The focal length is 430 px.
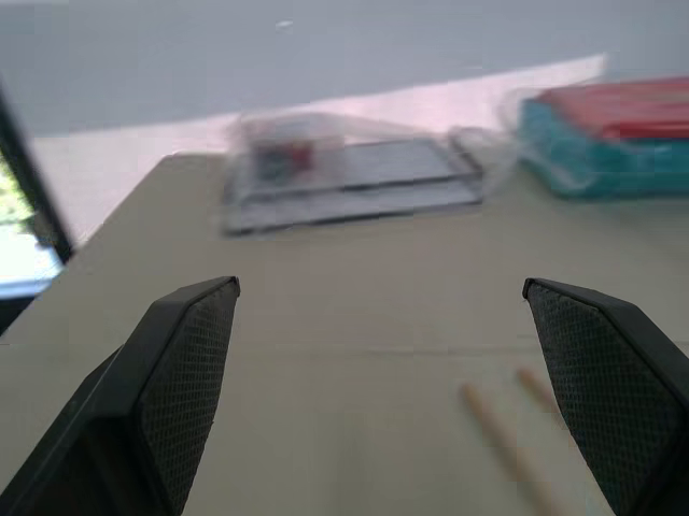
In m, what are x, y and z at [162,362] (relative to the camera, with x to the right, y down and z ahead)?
(-0.027, 0.015, 0.063)

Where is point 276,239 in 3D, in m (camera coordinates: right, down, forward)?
(-0.070, -0.023, 0.431)

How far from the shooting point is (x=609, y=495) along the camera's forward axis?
7.0 centimetres

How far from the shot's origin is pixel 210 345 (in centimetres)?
8.3

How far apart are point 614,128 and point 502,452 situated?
0.35 meters

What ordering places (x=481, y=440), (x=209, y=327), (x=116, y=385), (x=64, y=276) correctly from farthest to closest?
1. (x=64, y=276)
2. (x=481, y=440)
3. (x=209, y=327)
4. (x=116, y=385)

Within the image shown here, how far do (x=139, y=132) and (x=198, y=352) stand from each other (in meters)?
0.82

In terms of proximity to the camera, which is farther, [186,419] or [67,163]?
[67,163]

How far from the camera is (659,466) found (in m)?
0.06

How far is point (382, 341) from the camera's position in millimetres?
308

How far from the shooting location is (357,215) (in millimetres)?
454

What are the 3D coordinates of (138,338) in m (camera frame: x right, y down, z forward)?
(-0.033, 0.012, 0.068)

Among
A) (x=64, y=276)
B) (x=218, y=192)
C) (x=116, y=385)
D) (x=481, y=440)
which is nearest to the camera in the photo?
(x=116, y=385)

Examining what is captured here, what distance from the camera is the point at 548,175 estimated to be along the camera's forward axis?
1.573ft

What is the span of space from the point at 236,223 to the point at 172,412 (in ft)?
1.33

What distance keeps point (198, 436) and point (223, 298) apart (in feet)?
0.09

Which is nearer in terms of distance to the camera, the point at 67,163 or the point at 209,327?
the point at 209,327

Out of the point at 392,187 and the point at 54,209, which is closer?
the point at 392,187

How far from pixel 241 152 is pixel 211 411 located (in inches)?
20.00

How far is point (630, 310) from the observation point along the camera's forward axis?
0.07 m

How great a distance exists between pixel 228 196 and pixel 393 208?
0.20 metres

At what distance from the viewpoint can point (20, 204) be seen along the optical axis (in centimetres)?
86.3

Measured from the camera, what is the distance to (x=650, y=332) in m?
0.07
